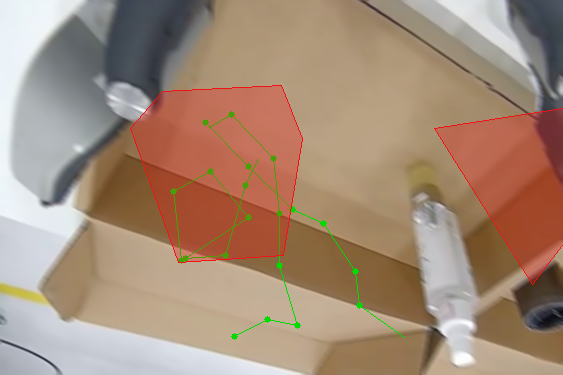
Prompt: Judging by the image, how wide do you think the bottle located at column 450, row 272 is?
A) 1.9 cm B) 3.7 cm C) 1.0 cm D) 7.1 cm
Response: B

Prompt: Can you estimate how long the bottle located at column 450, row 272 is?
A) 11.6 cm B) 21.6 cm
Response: A

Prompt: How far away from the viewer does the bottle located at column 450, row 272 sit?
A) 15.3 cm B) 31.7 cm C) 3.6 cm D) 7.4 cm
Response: B

